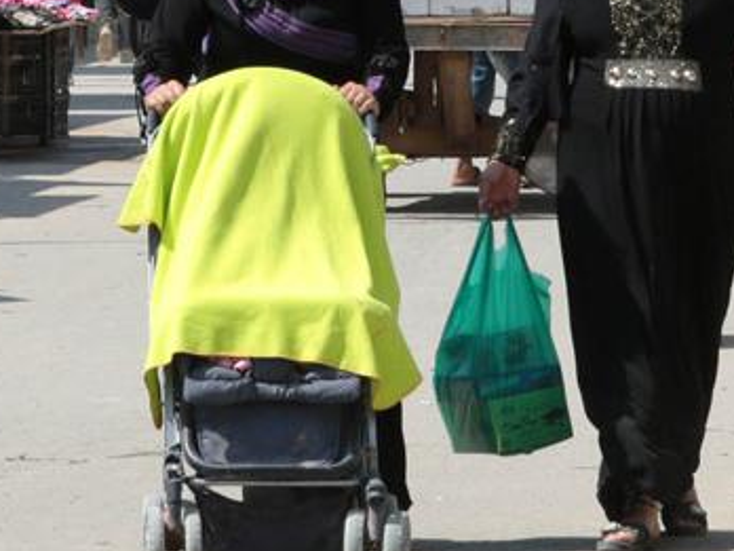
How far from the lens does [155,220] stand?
7710mm

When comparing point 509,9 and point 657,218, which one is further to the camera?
point 509,9

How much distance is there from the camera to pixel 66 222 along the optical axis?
15.3 metres

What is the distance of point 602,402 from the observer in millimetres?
8157

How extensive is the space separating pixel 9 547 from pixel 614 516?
1463 mm

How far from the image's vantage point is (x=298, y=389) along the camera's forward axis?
7.54 metres

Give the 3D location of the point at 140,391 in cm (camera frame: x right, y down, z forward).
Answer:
(-71, 36, 1068)

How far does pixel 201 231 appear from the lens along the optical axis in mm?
7589

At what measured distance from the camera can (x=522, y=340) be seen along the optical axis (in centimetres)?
834

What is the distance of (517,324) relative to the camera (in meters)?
8.33

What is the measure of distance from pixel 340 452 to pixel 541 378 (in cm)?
93

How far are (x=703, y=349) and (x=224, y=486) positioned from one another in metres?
1.22

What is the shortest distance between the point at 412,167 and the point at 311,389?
33.1 ft

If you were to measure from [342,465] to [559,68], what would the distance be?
1.23 meters

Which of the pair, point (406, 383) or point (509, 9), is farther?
point (509, 9)

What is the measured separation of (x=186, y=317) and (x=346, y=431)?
437mm

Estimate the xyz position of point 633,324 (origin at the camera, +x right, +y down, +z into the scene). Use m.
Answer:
(0.63, 0.11, 8.09)

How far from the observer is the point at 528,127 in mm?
8191

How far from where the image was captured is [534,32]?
8.19 metres

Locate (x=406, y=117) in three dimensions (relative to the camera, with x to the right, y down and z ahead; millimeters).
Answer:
(174, -705, 15197)
